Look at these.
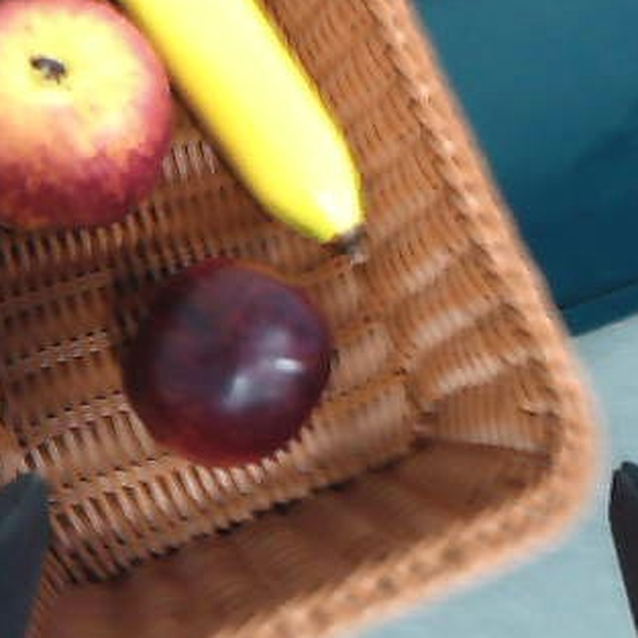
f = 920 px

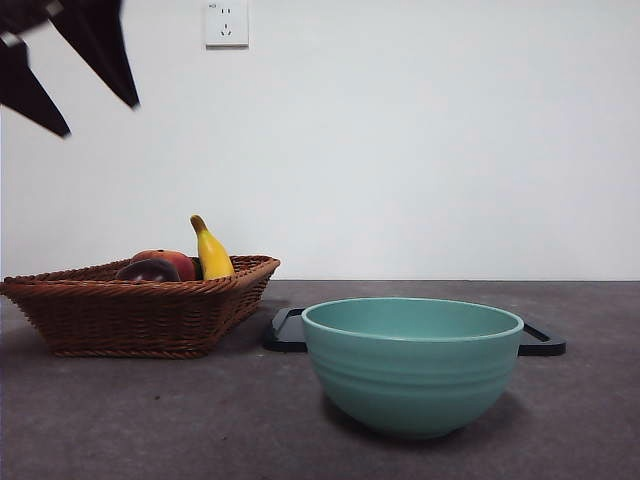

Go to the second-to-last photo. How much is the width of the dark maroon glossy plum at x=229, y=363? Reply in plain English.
It measures about 5.5cm.
